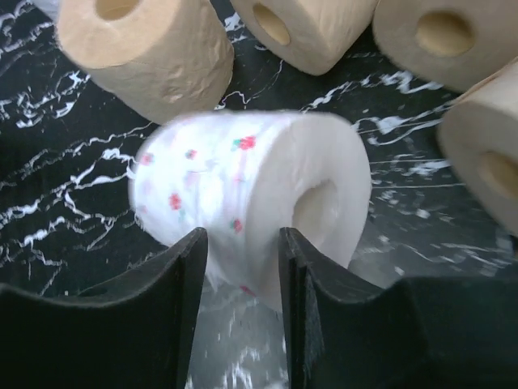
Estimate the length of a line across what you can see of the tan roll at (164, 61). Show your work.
True size ≈ 13.6 cm
Edge pixels: (74, 61), (232, 61)
Apparent size = 232 − 74 = 158 px
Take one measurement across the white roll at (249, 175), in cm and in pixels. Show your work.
True size ≈ 8.8 cm
Edge pixels: (247, 290), (251, 112)
Apparent size = √((251 − 247)² + (290 − 112)²) = 178 px
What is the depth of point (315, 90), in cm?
29.1
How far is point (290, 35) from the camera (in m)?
0.246
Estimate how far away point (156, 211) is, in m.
0.178
